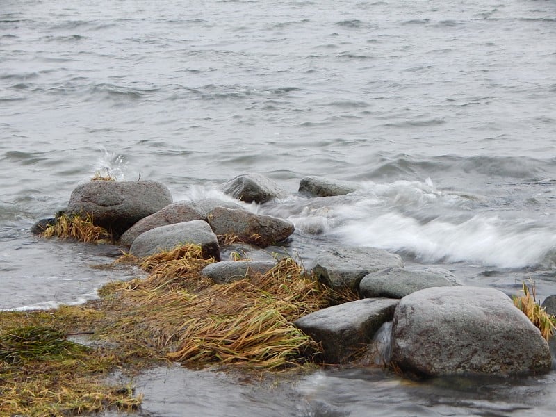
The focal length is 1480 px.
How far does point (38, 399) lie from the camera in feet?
27.7

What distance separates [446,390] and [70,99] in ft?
99.0

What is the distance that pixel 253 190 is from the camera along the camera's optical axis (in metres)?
21.1

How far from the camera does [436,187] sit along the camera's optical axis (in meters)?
22.7

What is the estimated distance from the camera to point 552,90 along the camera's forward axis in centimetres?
3522

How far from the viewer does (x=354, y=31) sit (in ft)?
180

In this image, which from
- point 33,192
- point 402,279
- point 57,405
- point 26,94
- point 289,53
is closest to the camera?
point 57,405

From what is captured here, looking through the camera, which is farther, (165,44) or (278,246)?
(165,44)

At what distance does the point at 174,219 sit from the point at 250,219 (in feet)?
2.99

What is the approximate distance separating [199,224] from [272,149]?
12909mm

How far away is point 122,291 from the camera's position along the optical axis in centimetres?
1289

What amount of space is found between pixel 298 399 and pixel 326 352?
1.38m

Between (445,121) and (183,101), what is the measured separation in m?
8.18

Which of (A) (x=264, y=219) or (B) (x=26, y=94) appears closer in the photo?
(A) (x=264, y=219)

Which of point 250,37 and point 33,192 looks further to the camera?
point 250,37

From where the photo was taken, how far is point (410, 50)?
46.9 m

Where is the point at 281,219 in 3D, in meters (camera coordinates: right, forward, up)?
(0.04, 17.89, -0.13)

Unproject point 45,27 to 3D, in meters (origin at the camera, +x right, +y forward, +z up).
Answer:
(-9.88, 62.69, 7.69)

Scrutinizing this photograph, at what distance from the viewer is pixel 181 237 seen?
15.3 m

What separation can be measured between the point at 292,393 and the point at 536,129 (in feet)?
69.5

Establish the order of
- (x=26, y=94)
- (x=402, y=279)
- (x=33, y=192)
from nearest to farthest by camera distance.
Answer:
1. (x=402, y=279)
2. (x=33, y=192)
3. (x=26, y=94)

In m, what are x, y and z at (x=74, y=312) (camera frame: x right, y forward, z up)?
(-1.62, 11.73, -0.83)

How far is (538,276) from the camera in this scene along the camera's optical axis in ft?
48.0
